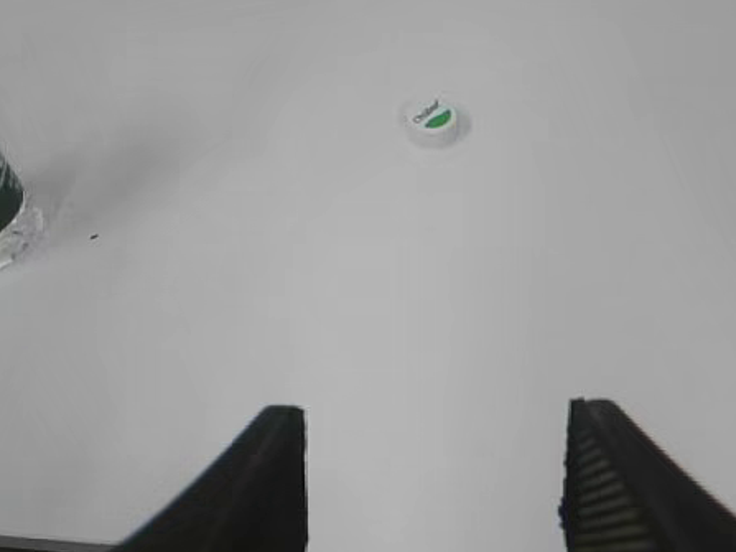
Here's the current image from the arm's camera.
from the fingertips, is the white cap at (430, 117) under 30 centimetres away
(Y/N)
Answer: N
